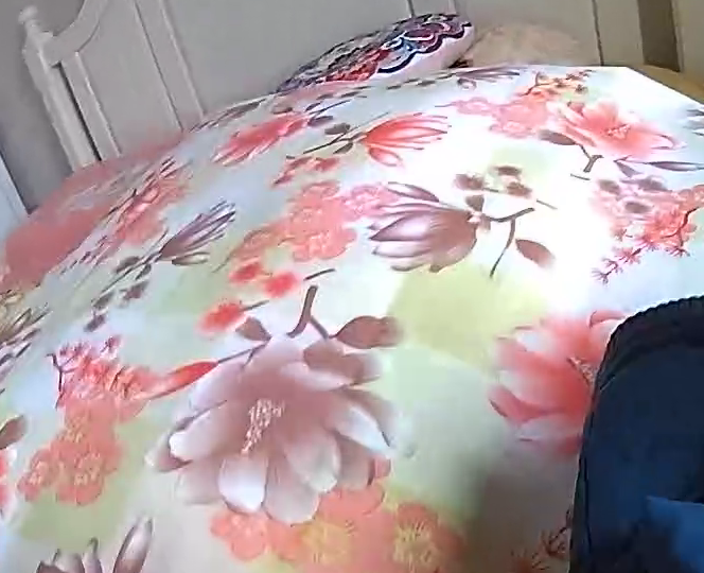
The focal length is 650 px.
depth to the surface at <68, 69> (meters):
1.517
pixel of the floral bedspread:
<296, 380>
the surface at <59, 13> observed depth (meters):
1.414
